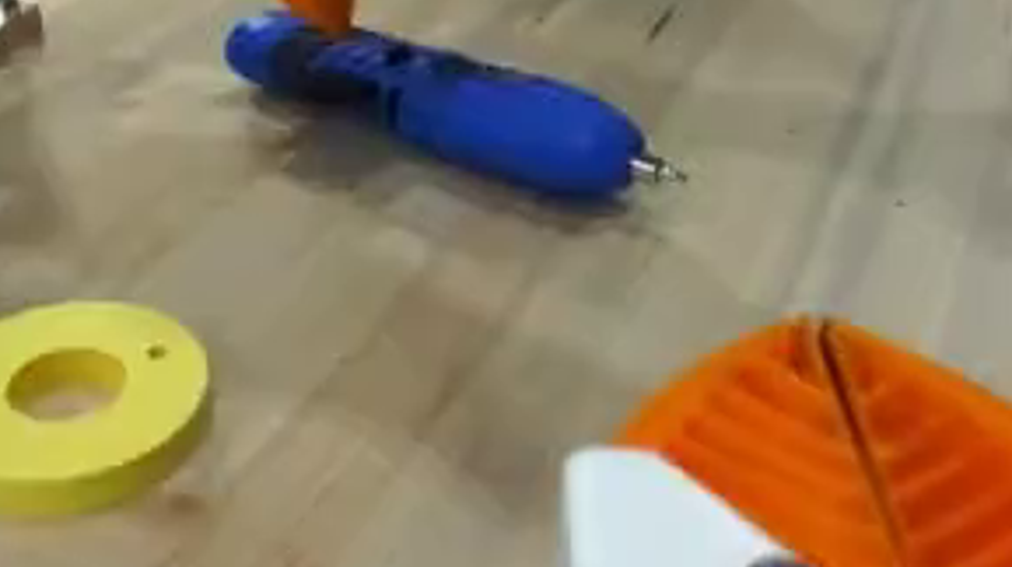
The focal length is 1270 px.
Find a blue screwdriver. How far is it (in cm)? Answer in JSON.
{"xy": [509, 124], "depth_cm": 51.8}
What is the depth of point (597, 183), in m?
0.511
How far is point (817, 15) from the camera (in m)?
0.706
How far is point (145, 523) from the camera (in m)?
0.379
